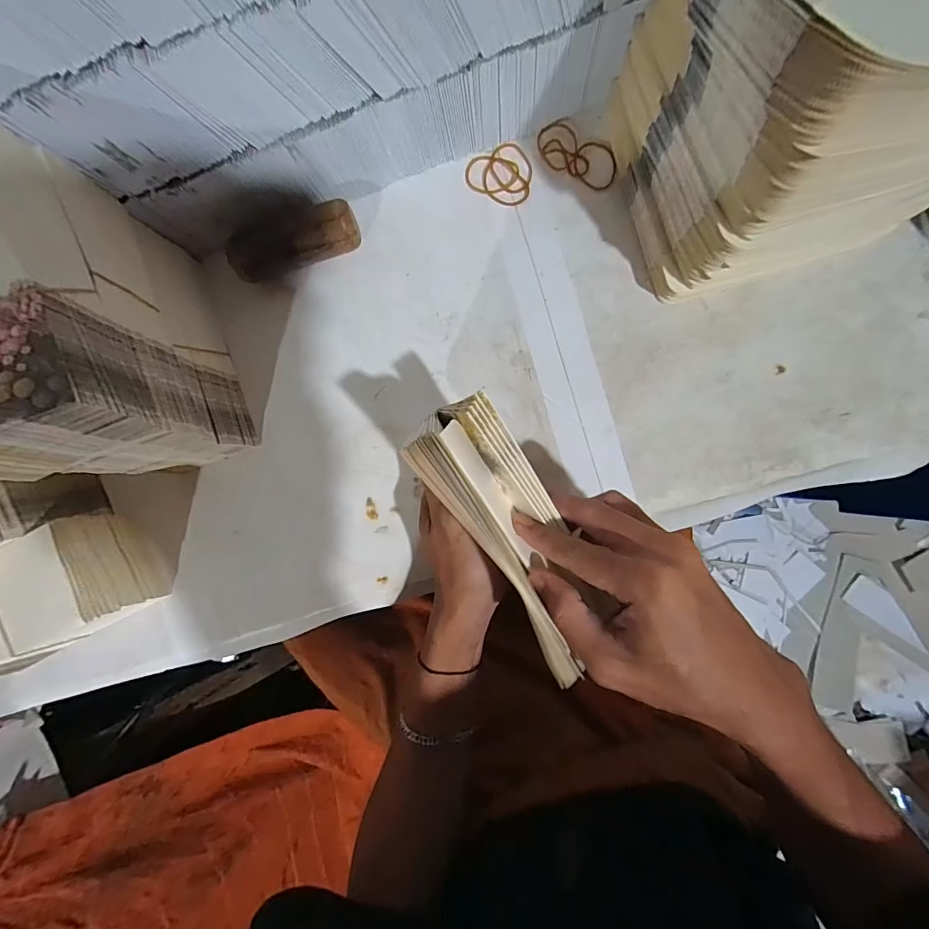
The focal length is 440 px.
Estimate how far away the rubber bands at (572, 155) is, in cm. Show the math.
Endpoints: (538, 132), (616, 176)
True size: about 7.1 cm
Size in pixels = sqrt((616 - 538)^2 + (176 - 132)^2) = 90 px
Distance = focal length * true size / size in pixels = 440 * 7.1 / 90 = 34.7 cm
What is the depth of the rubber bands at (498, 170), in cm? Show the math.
Endpoints: (464, 174), (532, 174)
True size: about 5.5 cm
Size in pixels = 532 - 464 = 68 px
Distance = focal length * true size / size in pixels = 440 * 5.5 / 68 = 35.6 cm
